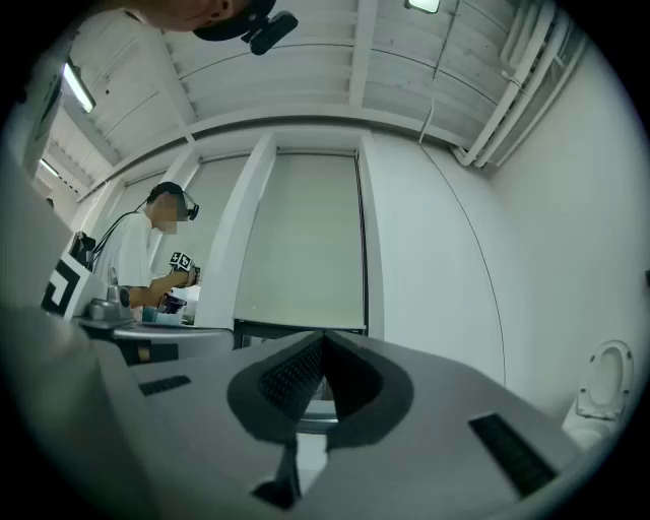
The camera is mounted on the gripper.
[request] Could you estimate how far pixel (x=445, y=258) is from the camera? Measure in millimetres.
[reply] Along the camera's viewing axis, pixel (x=445, y=258) is 692 mm out.
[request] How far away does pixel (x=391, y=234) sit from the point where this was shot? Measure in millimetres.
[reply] In camera coordinates, pixel (x=391, y=234) has a depth of 727 mm.
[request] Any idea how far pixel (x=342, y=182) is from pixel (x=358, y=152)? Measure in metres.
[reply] The estimated distance from pixel (x=358, y=152) to pixel (x=342, y=182) is 0.388 m.
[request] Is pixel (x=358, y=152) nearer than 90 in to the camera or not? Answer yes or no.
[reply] Yes
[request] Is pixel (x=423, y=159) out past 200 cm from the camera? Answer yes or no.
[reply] No
